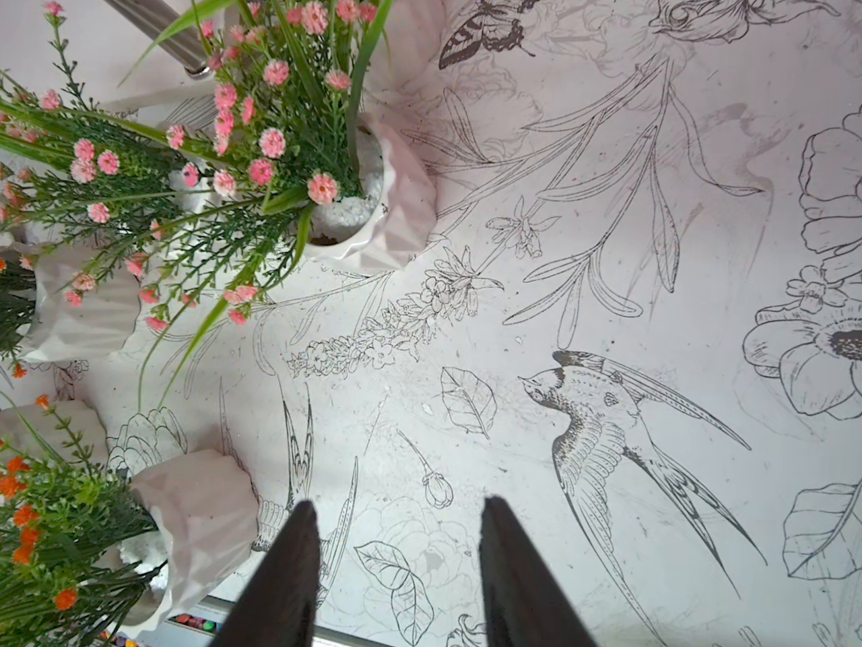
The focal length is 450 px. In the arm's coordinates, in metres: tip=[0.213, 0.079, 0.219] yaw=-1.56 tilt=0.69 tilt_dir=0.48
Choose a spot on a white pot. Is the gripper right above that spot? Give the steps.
White pot: pixel (384, 244)
Going straight down, the gripper lands at: (514, 402)
Gap right in the image: about -0.067 m
Gap up in the image: about 0.089 m
Image right, in the arm's axes = (cos(yaw), sin(yaw)) = (cos(-1.56), sin(-1.56)) = (0.011, -1.000)
Image up, in the arm's axes = (-sin(yaw), cos(yaw)) = (1.000, 0.011)
Move = gap right * image right + gap up * image up = -0.067 * (0.011, -1.000) + 0.089 * (1.000, 0.011) = (0.088, 0.068) m
Target = tip + move = (0.213, 0.079) + (0.088, 0.068) = (0.301, 0.147) m
Length of the move = sqrt(0.088^2 + 0.068^2) = 0.111 m
Lined up (within 0.02 m)? 0.111 >= 0.02, so no
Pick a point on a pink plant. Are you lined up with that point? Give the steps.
Pink plant: pixel (322, 188)
Going straight down, the gripper lands at: (514, 402)
Gap right in the image: about -0.052 m
Gap up in the image: about 0.090 m
Image right, in the arm's axes = (cos(yaw), sin(yaw)) = (cos(-1.56), sin(-1.56)) = (0.011, -1.000)
Image up, in the arm's axes = (-sin(yaw), cos(yaw)) = (1.000, 0.011)
Move = gap right * image right + gap up * image up = -0.052 * (0.011, -1.000) + 0.090 * (1.000, 0.011) = (0.089, 0.053) m
Target = tip + move = (0.213, 0.079) + (0.089, 0.053) = (0.302, 0.132) m
Length of the move = sqrt(0.089^2 + 0.053^2) = 0.104 m
Lined up (within 0.02 m)? 0.104 >= 0.02, so no
